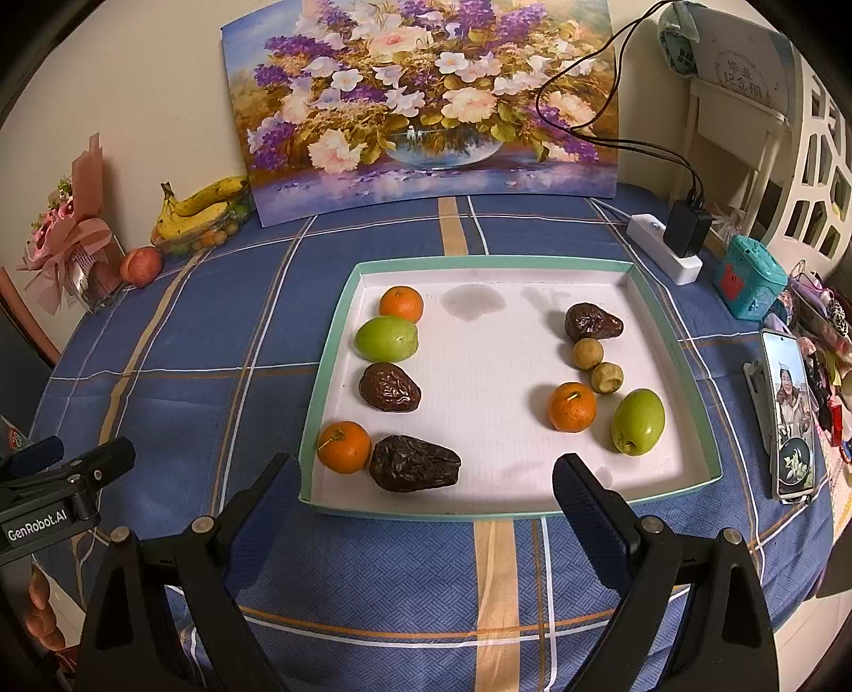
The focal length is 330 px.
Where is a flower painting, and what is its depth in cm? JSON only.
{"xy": [426, 107], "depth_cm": 34.5}
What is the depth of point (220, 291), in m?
0.361
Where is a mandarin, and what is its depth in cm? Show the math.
Position in the image: (401, 304)
Opposite edges: (381, 297), (423, 308)
Apparent size = sqrt((423 - 381)^2 + (308 - 297)^2) = 43 px
Actual size: about 3.6 cm
Distance = focal length * actual size / apparent size = 330 * 3.6 / 43 = 27.6 cm
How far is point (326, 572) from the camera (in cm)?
17.3
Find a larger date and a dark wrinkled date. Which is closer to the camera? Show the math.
Larger date: pixel (414, 463), depth: about 18.7 cm
Dark wrinkled date: pixel (390, 388), depth: about 22.0 cm
Depths: 18.7 < 22.0
Answer: larger date
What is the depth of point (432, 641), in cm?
14.1
